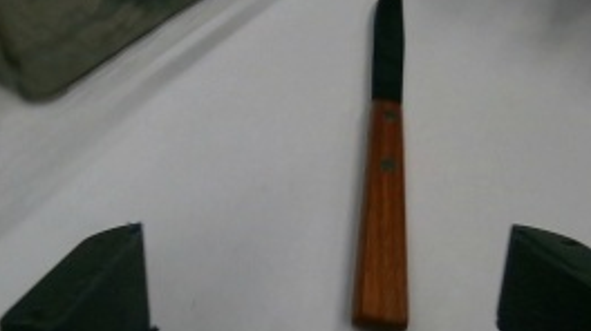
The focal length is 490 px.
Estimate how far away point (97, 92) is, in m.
0.20
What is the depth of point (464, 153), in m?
0.20
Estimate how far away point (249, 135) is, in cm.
19.1
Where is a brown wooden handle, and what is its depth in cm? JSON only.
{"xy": [379, 314], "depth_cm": 14.0}
